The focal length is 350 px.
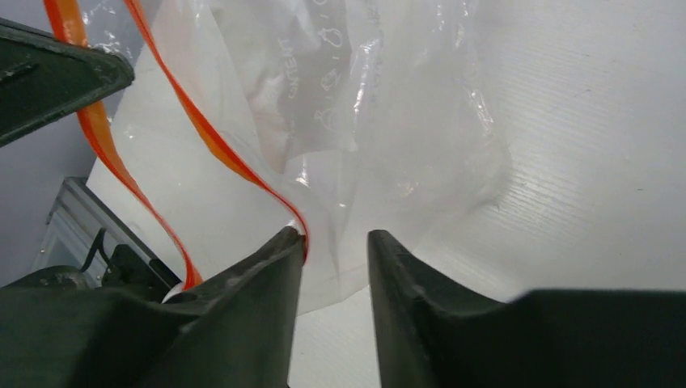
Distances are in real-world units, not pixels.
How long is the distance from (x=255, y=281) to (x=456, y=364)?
0.171 ft

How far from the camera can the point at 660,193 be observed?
23.6cm

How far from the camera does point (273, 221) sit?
0.38 m

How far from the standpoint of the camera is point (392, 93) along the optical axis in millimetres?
332

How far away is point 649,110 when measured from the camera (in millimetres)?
244

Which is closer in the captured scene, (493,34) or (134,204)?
(493,34)

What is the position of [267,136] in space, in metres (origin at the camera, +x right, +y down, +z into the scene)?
(-0.082, -0.063, 0.391)

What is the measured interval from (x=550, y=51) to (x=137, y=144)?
514 millimetres

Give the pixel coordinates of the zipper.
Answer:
(212, 145)

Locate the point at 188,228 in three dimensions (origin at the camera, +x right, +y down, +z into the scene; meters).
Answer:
(-0.190, 0.045, 0.435)

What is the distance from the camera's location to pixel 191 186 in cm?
44.0

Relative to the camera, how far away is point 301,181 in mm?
363

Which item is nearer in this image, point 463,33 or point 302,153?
point 463,33

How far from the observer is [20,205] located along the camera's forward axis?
21.58 inches

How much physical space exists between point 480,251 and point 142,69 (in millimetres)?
517

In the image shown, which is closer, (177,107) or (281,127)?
(281,127)

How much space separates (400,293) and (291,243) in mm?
52

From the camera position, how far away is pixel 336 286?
0.34m
